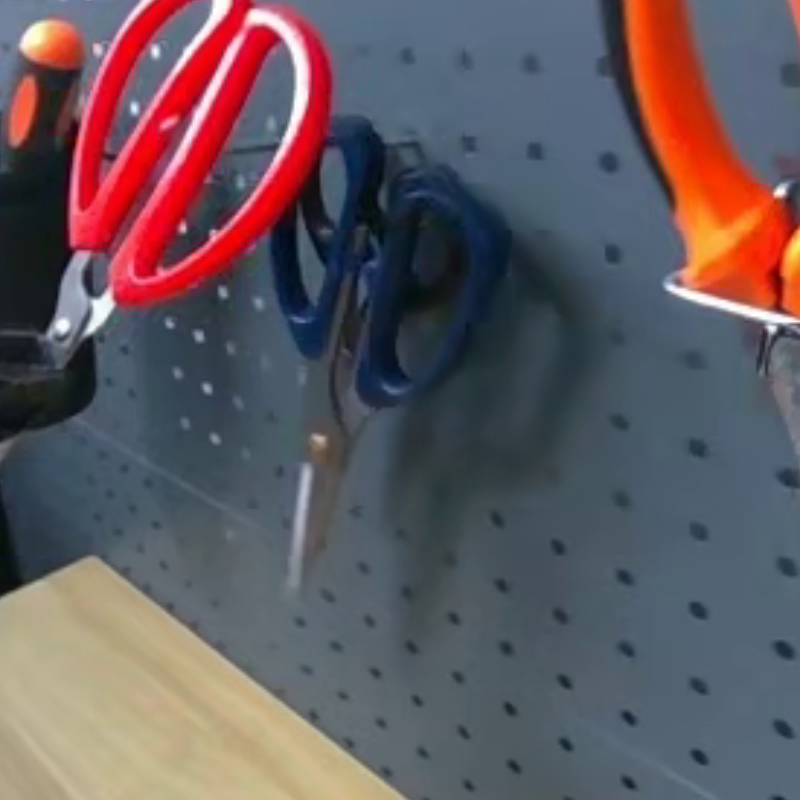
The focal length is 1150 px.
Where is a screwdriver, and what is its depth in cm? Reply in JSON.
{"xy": [42, 100], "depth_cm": 39.7}
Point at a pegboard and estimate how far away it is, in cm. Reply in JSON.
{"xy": [565, 624], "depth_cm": 34.5}
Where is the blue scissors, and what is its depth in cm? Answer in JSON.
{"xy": [347, 321], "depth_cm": 35.2}
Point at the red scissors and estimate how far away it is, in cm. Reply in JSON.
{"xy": [126, 210], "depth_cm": 28.6}
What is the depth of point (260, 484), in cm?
48.2
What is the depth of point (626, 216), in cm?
27.8
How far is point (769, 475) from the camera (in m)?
0.267
